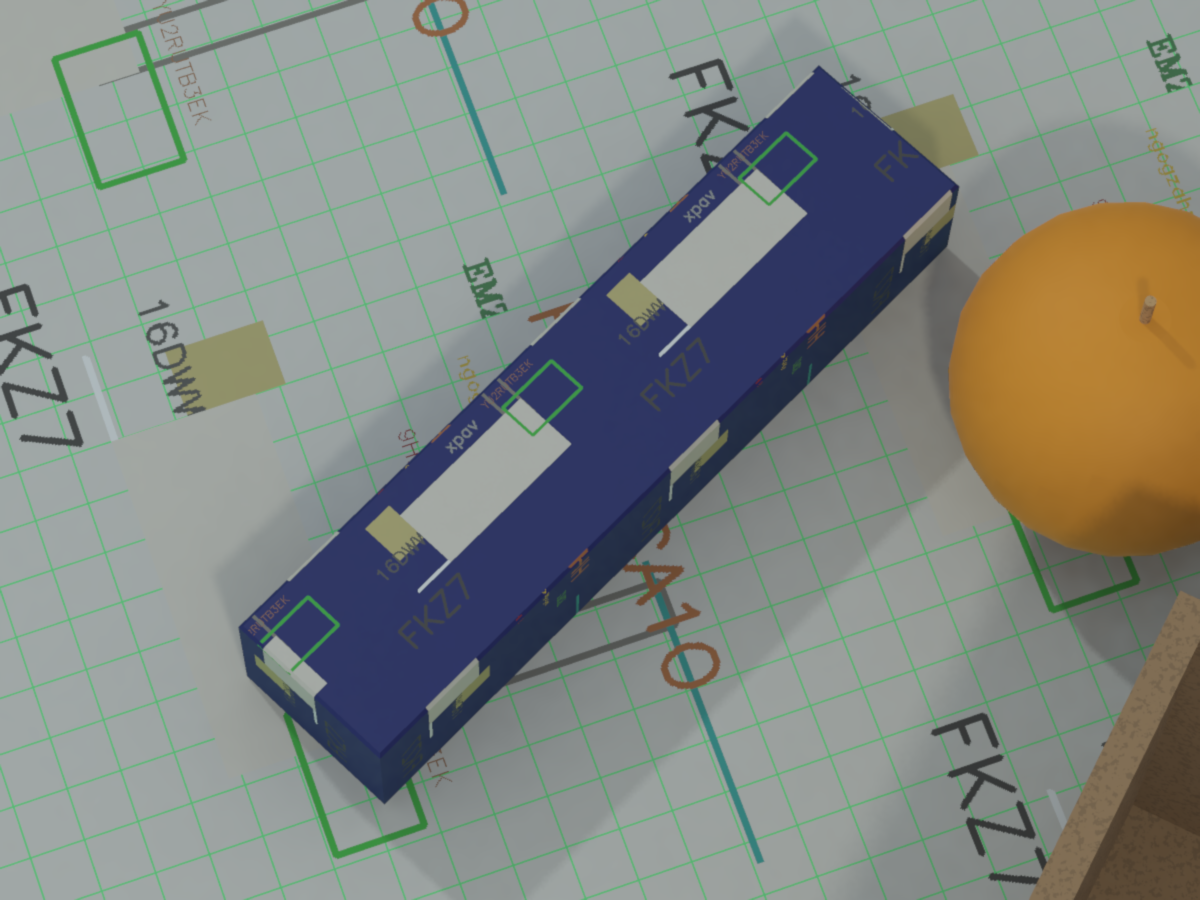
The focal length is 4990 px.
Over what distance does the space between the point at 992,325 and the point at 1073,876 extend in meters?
0.153

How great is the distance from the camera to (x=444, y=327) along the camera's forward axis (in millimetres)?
1139

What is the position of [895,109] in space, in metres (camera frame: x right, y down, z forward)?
(0.069, -0.079, 1.159)

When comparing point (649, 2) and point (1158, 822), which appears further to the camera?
point (649, 2)

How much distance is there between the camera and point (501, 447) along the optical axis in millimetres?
1090

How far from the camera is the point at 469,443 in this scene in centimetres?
109.0

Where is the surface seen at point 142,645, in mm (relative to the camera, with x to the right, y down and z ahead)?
(-102, 44, 1112)

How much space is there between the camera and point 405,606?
1.077 m

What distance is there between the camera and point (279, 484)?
112.5 centimetres

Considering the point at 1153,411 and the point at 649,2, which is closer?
the point at 1153,411

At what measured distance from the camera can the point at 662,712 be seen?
3.634ft

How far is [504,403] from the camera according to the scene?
3.588ft

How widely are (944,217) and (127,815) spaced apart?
226mm

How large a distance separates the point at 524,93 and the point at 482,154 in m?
0.018

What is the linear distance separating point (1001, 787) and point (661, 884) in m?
0.079

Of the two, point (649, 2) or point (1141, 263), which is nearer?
point (1141, 263)

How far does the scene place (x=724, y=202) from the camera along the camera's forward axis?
3.644 feet
